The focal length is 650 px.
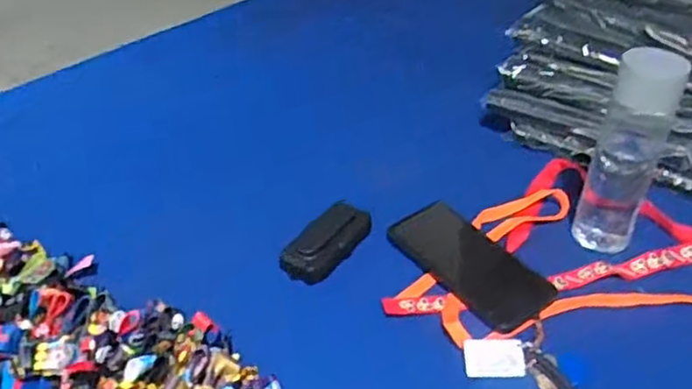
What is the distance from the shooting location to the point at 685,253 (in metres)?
0.657

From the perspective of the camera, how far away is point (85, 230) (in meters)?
0.813

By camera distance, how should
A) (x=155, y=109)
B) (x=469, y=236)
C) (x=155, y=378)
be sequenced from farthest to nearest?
(x=155, y=109) > (x=469, y=236) > (x=155, y=378)

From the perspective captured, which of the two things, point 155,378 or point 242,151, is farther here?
point 242,151

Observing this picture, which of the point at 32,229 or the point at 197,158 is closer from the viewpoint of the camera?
the point at 32,229

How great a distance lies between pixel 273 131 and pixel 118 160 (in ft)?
0.695

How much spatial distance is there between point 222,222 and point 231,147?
0.369ft

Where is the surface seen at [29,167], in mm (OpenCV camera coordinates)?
(-415, -35, 857)

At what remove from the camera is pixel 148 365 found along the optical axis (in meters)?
0.499

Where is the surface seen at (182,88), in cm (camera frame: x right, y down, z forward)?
(-24.9, -16.1, 99.7)

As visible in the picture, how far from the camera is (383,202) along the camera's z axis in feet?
2.816

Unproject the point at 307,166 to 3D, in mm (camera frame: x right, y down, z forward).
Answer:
(-51, -38, 881)

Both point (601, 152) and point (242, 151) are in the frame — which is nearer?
point (601, 152)

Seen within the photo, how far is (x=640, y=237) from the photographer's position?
2.304 feet

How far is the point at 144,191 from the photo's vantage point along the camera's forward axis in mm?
858

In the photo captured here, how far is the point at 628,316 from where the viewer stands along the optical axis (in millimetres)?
617

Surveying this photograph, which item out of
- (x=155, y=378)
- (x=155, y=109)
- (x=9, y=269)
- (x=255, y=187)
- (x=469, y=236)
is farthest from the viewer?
(x=155, y=109)

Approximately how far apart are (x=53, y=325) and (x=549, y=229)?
504 millimetres

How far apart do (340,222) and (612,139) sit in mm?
275

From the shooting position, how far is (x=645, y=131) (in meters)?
0.608

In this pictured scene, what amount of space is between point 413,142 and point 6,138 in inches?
21.94

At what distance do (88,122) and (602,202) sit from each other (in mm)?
692

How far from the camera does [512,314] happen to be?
592mm
